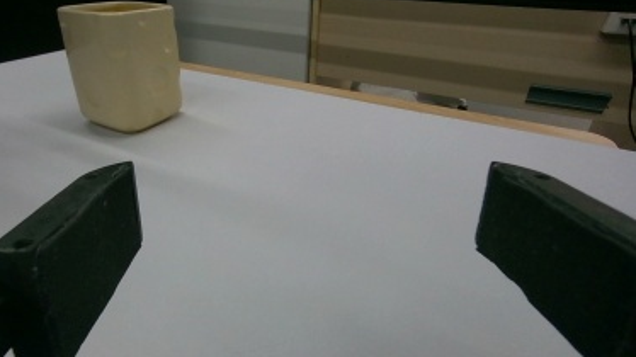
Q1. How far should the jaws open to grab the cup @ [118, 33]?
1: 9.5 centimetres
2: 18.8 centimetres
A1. 1

